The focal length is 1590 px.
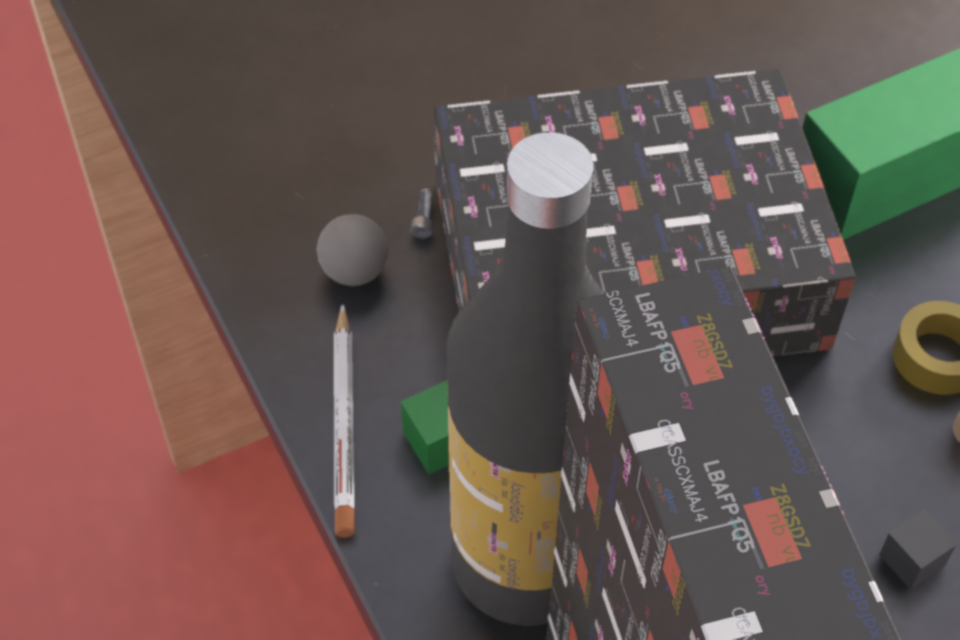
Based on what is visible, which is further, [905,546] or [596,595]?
[905,546]

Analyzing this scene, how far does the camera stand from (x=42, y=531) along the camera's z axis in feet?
5.064

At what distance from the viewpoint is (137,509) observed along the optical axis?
1558 mm

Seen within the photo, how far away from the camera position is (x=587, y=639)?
66.3 centimetres

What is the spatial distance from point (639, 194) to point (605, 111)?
62 mm

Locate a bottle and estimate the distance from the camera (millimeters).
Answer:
(518,385), 619 millimeters

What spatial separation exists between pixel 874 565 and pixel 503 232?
0.255 metres

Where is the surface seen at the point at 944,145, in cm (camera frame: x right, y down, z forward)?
(26.1, -9.8, 89.3)

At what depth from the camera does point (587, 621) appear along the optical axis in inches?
25.75

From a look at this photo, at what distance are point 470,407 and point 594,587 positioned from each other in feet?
0.284

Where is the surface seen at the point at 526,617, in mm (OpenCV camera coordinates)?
(23, 145, 773)

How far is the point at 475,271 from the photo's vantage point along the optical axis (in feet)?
2.697

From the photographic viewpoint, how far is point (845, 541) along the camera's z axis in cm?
48.8

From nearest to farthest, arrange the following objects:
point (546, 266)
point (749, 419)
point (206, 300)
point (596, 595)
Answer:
point (749, 419) → point (546, 266) → point (596, 595) → point (206, 300)

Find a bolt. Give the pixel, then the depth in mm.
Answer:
(423, 216), 916 mm

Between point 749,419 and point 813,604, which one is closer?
point 813,604

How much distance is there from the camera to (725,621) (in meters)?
0.473

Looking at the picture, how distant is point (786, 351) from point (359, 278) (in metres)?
0.238

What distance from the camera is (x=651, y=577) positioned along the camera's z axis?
20.59 inches
